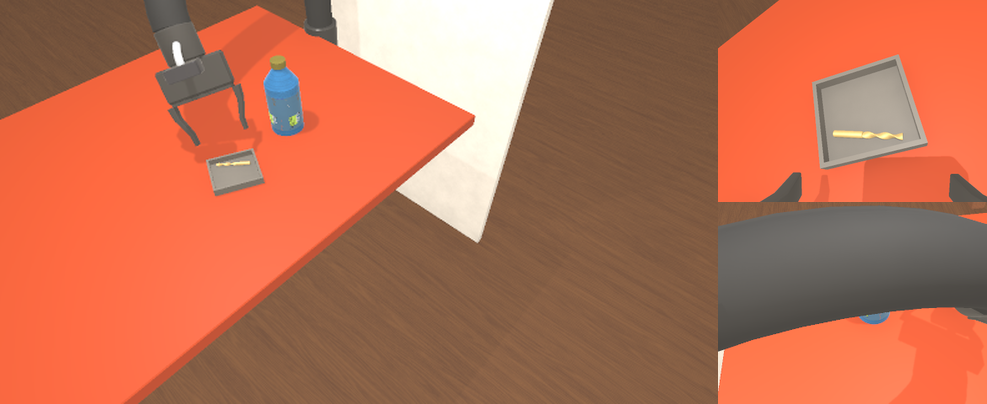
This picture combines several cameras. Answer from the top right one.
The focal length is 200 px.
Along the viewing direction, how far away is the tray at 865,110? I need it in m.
0.19 m.

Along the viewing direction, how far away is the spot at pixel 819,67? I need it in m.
0.24 m.

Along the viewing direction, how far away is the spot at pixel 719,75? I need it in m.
0.29 m.

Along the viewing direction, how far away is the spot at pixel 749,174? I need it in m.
0.21 m.

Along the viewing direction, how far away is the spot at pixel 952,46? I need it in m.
0.20 m.

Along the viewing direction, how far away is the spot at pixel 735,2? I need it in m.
1.64 m.

